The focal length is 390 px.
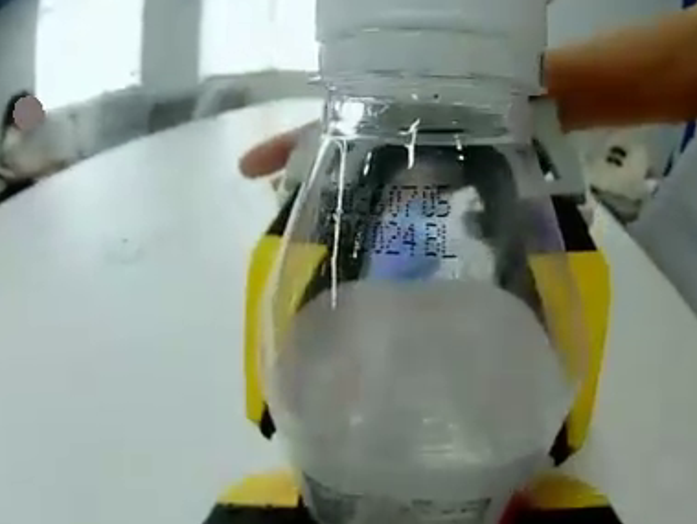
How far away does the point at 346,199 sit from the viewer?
6.3cm

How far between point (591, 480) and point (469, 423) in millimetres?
154

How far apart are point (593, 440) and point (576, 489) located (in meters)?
0.122

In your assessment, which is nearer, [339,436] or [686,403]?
[339,436]

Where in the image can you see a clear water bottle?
[422, 372]

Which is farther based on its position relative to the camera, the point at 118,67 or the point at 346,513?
the point at 118,67

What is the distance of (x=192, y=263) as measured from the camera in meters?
0.339

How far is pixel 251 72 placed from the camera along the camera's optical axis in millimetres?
2544

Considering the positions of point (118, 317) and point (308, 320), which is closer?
point (308, 320)

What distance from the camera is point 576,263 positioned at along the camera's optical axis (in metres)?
0.091

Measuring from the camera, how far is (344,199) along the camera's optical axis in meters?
0.064

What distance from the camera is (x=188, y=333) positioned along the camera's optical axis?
0.825ft

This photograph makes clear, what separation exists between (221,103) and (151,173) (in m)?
0.919

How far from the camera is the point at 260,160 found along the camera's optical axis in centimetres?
17.0

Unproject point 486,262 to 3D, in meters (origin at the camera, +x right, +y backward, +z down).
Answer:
(0.021, -0.058, 0.000)

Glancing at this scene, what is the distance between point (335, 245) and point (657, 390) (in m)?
0.261

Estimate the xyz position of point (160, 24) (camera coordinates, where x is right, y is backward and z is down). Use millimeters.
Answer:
(-1566, -2444, -1912)

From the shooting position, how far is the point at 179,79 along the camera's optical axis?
103.91 inches

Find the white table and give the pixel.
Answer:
(45, 390)
